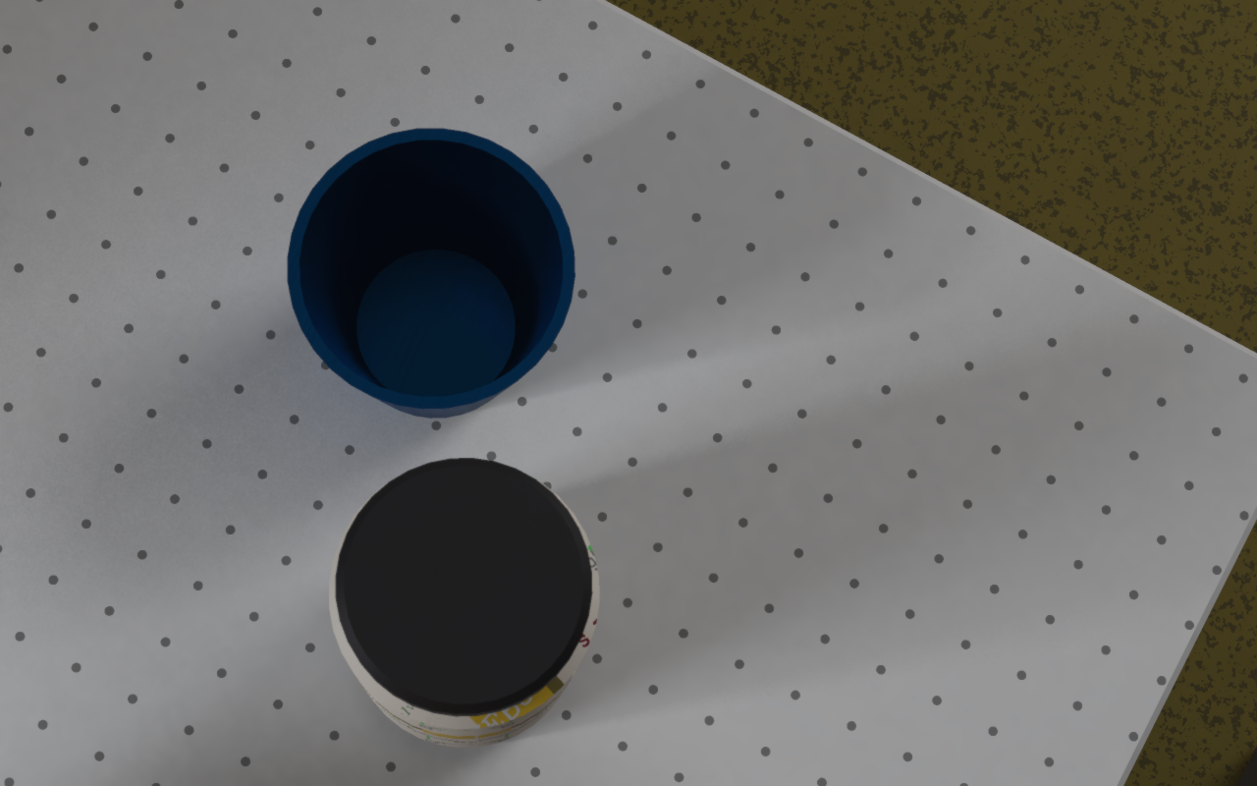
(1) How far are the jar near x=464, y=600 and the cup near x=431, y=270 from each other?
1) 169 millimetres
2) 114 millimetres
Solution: 1
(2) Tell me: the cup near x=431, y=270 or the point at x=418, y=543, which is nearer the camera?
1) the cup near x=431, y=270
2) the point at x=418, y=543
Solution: 2
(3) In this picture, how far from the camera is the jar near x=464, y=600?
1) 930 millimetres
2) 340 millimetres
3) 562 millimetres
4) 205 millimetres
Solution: 3
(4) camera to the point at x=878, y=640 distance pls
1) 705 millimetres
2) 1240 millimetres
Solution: 1
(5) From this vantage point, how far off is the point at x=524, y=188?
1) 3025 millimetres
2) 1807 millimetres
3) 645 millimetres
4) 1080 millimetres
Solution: 3
